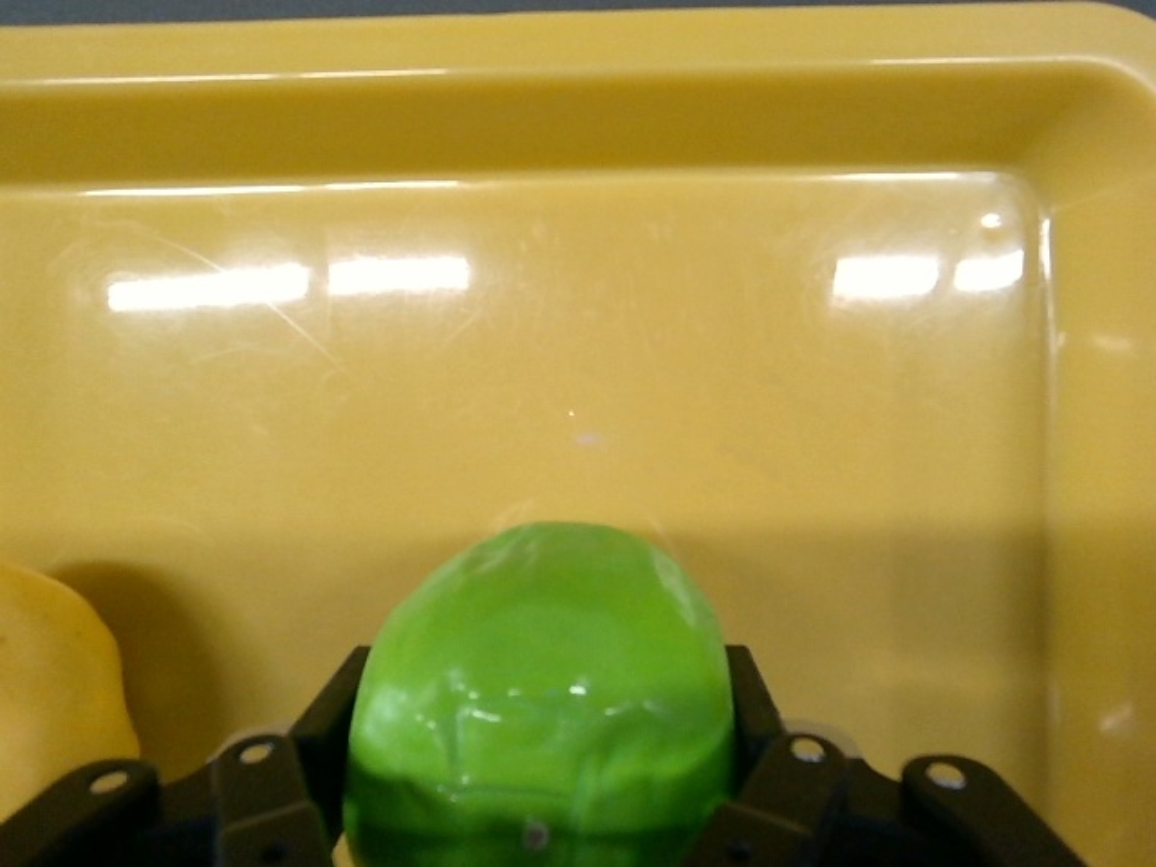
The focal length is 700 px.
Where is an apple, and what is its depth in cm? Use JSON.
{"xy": [544, 696], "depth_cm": 10.9}
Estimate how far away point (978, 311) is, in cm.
17.5
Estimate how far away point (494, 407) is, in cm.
17.6
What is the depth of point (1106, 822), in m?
0.165
